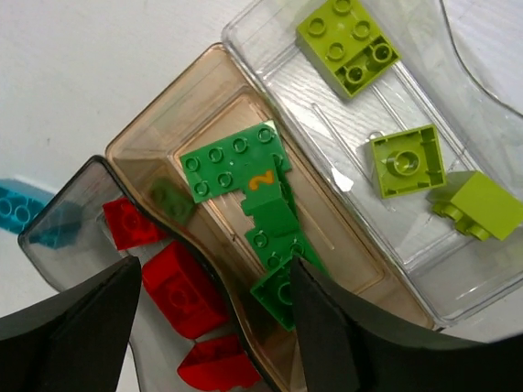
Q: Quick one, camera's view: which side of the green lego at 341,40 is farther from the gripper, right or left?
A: right
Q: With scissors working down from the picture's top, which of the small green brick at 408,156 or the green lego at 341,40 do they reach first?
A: the green lego
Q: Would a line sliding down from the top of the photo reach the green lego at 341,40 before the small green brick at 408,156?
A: yes
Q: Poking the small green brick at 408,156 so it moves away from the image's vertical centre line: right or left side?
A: left
